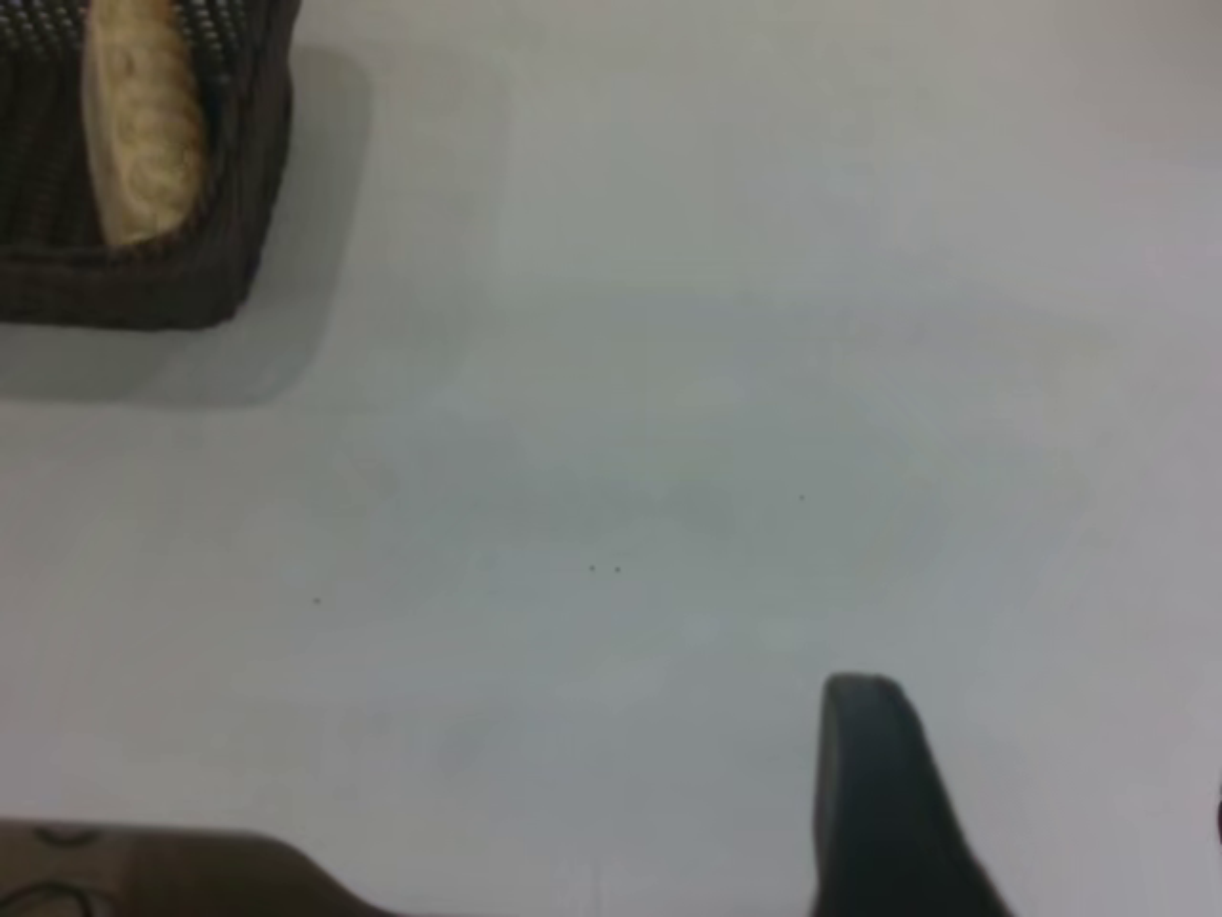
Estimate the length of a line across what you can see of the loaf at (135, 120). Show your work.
Physical span ≈ 5.1 cm
Edge pixels: (84, 126), (201, 113)
Apparent span = √((201 − 84)² + (126 − 113)²) = 118 px
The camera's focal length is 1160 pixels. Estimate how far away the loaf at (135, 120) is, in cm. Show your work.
Depth = focal length × physical span ÷ apparent span = 1160 × 5.1 ÷ 118 = 50.1 cm
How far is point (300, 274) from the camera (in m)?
0.518
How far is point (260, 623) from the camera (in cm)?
44.7
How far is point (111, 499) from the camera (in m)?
0.472
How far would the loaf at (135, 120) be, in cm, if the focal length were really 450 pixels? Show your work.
Depth = focal length × physical span ÷ apparent span = 450 × 5.1 ÷ 118 = 19.4 cm
